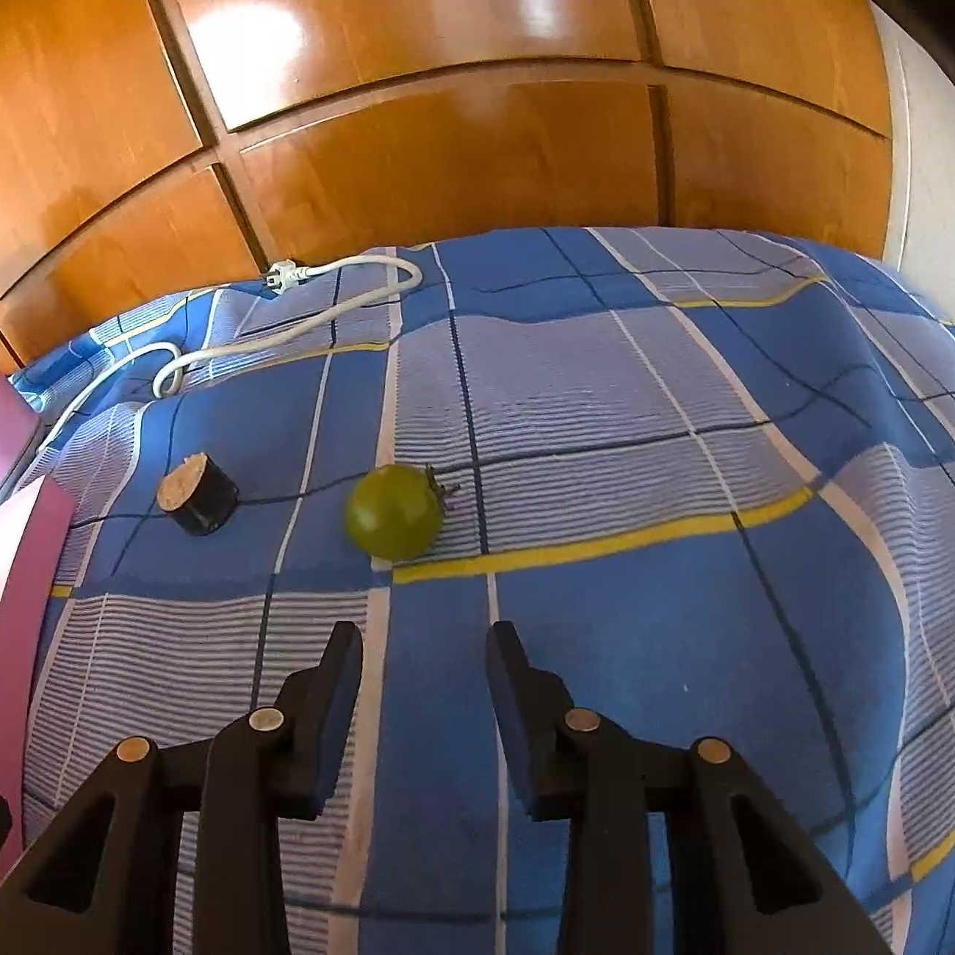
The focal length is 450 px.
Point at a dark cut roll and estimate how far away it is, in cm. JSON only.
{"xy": [197, 494], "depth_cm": 17.9}
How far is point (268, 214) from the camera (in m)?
0.329
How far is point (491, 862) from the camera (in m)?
0.088
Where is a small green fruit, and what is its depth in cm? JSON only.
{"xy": [394, 512], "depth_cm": 14.4}
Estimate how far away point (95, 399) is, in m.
0.335
